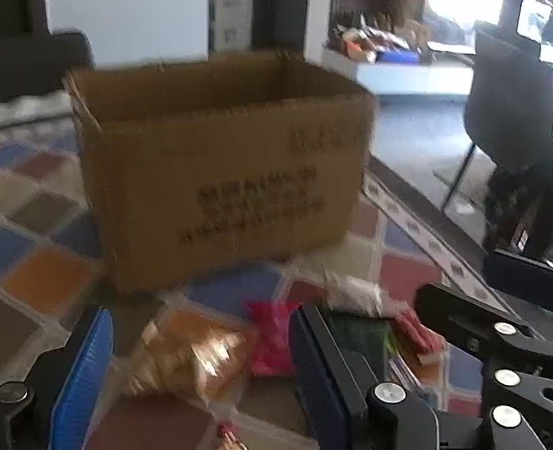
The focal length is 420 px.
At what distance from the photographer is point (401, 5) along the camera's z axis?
2.492 meters

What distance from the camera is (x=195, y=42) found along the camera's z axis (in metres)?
1.478

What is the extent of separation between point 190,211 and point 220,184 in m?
0.029

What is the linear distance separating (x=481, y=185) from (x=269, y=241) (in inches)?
83.49

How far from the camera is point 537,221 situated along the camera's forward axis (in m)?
0.585

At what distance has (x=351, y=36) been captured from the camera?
2.330m

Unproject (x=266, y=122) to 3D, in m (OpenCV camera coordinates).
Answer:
(-0.006, -0.071, 0.282)

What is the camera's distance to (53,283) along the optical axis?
12.62 inches

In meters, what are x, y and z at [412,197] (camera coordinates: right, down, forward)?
(0.172, -0.033, 0.501)

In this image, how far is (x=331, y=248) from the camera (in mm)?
409

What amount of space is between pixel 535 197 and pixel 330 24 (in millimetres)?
2328

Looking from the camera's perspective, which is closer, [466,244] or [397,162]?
[466,244]

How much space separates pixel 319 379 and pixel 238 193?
0.227 meters

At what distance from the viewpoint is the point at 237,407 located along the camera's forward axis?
26.4 cm

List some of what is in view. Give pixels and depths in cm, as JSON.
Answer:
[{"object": "open cardboard box", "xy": [226, 160], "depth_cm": 28.4}, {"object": "pink packet", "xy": [268, 333], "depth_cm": 28.7}, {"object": "gold packet", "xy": [188, 360], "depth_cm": 24.5}, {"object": "dark green packet", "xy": [359, 333], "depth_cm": 29.1}]

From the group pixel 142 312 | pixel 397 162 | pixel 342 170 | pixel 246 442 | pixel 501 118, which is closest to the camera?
pixel 246 442

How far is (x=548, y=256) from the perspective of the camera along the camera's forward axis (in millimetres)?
608

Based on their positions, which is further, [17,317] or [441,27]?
[441,27]
